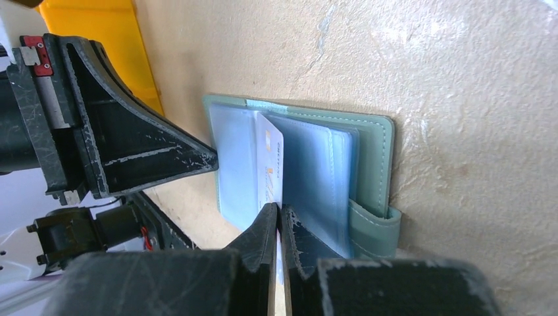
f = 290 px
Input: 20 cm: is the spot at pixel (339, 59) farther than that from the camera?
Output: Nope.
Input: What distance separates the spot at pixel (94, 180) from the camera? Round it. Answer in a sentence.
Output: The depth of the spot at pixel (94, 180) is 19 cm.
Input: What's the distance to the spot at pixel (357, 81) from the camera position? Round it. Answer in a sentence.
Output: From the lens, the spot at pixel (357, 81) is about 12 cm away.
Input: Kindly provide the distance between the spot at pixel (283, 58) and the spot at pixel (94, 180). Round it. Answer in a sentence.
Output: The distance of the spot at pixel (283, 58) from the spot at pixel (94, 180) is about 15 cm.
Input: What's the straight distance from the spot at pixel (303, 178) over to the spot at pixel (357, 81)? Round it. Answer in a sentence.
Output: The spot at pixel (357, 81) lies at a distance from the spot at pixel (303, 178) of about 6 cm.
Input: Depth check: which is nearer the camera, the spot at pixel (225, 93) or the spot at pixel (50, 183)? Answer in a sentence.
Output: Of the spot at pixel (225, 93) and the spot at pixel (50, 183), nearest the camera position is the spot at pixel (50, 183).
Input: quick q: the spot at pixel (283, 58) under 10 cm from the cam?
Output: Nope.
